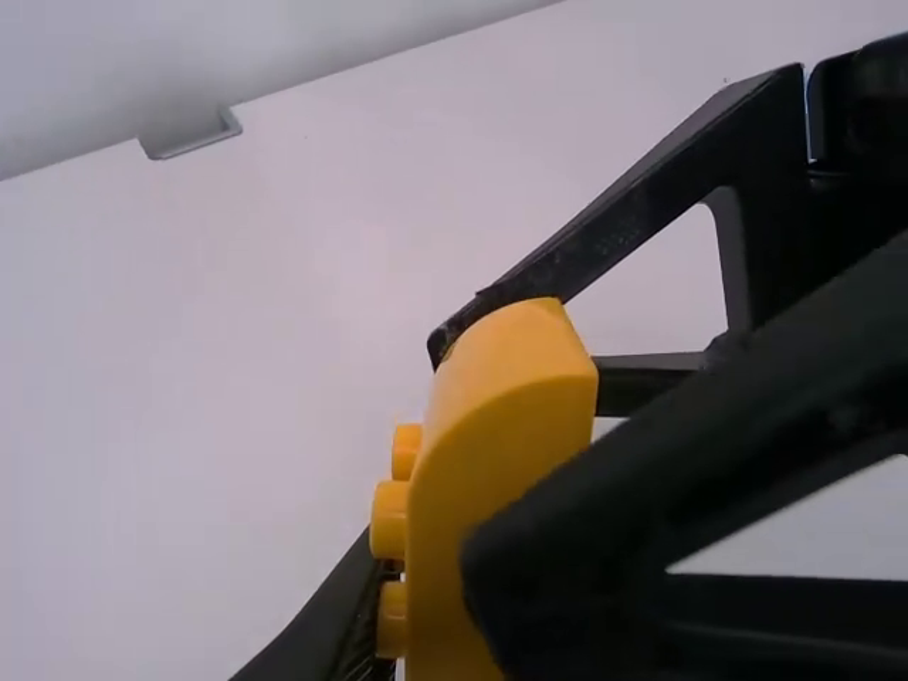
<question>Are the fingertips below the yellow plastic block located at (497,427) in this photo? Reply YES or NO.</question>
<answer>YES</answer>
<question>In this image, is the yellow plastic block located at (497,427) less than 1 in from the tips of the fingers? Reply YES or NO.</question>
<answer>NO</answer>
